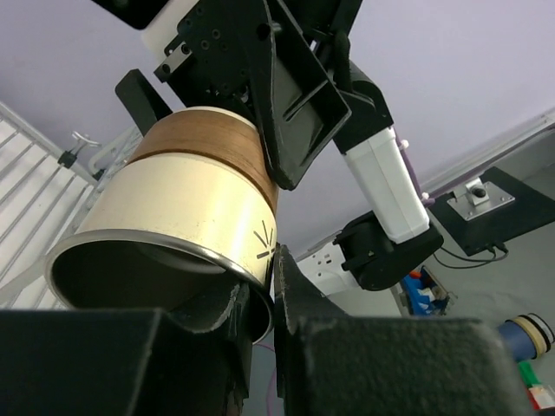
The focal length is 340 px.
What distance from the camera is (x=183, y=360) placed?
0.04m

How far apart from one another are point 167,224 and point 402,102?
0.67m

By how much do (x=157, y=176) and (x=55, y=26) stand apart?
567 mm

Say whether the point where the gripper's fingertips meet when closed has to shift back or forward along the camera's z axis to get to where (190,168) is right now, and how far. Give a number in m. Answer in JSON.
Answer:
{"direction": "back", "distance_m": 0.030}

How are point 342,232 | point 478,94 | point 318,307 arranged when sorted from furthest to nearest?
point 478,94, point 342,232, point 318,307

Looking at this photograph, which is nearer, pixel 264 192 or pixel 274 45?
pixel 264 192

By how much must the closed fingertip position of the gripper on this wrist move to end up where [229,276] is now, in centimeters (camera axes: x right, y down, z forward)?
(-0.8, -0.4, -4.4)

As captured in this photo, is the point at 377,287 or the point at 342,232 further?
the point at 342,232

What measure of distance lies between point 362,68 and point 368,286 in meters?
0.40

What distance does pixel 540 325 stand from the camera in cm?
151.4

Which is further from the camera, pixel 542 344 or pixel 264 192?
pixel 542 344

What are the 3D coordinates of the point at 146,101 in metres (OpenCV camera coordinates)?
(-0.085, -0.068, 0.210)

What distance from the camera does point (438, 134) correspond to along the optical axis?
73.1 centimetres

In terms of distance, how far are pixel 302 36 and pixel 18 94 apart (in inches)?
23.72

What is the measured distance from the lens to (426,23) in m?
0.58

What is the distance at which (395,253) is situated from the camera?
1.428 feet

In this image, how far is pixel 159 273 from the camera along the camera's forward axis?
0.15 m

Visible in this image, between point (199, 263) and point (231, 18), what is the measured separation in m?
0.12

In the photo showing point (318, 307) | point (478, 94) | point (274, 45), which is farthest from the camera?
point (478, 94)

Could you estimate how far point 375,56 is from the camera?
60.7 cm

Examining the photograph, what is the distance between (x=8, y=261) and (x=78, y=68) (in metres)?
0.33

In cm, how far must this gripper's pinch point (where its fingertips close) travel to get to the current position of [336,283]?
35.5

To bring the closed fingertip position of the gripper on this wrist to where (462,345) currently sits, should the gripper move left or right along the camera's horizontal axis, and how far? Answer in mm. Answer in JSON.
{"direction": "right", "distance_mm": 25}

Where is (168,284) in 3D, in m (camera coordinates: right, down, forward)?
(-0.052, 0.034, 0.153)

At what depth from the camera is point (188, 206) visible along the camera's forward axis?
10.7 cm

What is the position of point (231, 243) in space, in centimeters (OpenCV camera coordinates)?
(-1.6, 1.0, 10.7)

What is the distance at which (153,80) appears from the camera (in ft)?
1.90
